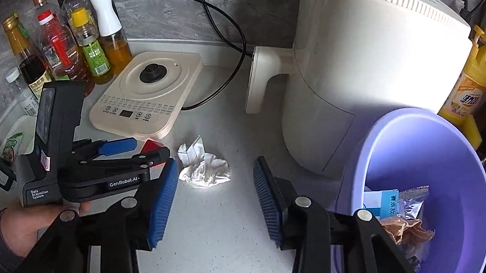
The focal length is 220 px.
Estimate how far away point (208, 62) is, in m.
0.466
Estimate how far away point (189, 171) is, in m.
0.281
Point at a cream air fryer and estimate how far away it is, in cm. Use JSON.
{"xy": [377, 47], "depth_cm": 12.6}
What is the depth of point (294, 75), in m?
0.246
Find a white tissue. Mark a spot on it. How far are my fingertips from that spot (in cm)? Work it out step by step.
Where the fingertips would meet: pixel (216, 165), depth ≈ 12.9 cm
White tissue: pixel (203, 172), depth ≈ 28.0 cm
Forward = object depth − fingertip depth = 28.0 − 12.9 = 15.1 cm
Right of the fingertips ≈ -1.6 cm
Down from the fingertips ≈ 5.2 cm
Total distance = √(forward² + right² + down²) = √(15.1² + (-1.6)² + 5.2²) = 16.1 cm
